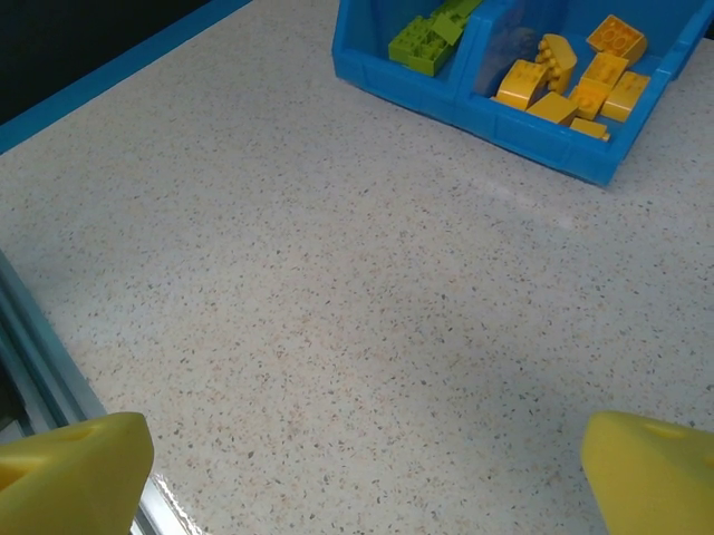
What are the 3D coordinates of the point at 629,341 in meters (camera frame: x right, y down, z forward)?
(0.204, 0.052, 0.326)

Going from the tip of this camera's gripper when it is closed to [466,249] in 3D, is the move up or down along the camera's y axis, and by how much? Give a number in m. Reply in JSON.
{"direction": "up", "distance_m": 0.055}

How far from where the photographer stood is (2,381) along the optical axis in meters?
0.367

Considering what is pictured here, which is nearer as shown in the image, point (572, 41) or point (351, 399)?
point (351, 399)

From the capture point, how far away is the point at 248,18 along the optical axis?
0.625 m

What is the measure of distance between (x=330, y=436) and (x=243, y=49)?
515 mm

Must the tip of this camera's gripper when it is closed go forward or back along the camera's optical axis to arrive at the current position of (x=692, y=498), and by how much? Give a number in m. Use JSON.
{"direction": "back", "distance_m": 0.029}

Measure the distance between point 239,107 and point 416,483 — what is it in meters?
0.447

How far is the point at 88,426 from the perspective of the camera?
0.273 ft

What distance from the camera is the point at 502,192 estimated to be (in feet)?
1.347

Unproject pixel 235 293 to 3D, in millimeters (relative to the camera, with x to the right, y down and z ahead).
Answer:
(-109, 19, 388)

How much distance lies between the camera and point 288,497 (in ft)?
0.982

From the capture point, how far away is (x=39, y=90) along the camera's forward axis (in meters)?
0.591

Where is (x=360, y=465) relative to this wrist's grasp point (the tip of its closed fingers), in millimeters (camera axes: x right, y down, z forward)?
(0, 101, 211)

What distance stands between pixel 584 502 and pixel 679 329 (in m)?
0.151

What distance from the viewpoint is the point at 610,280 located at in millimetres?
353

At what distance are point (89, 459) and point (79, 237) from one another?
0.446m

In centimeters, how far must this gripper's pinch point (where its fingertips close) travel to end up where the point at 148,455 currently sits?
4.7

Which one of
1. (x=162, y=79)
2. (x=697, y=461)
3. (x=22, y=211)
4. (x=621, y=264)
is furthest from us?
(x=162, y=79)

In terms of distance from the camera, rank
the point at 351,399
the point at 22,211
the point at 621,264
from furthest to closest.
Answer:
1. the point at 22,211
2. the point at 621,264
3. the point at 351,399

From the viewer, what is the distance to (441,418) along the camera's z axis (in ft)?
1.031

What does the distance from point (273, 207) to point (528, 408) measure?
288mm

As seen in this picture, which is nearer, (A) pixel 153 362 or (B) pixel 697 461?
(B) pixel 697 461

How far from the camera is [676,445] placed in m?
0.073

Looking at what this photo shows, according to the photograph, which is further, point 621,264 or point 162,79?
point 162,79

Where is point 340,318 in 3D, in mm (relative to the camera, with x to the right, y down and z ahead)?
(-15, 38, 364)

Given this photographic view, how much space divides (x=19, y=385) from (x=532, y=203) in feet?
1.570
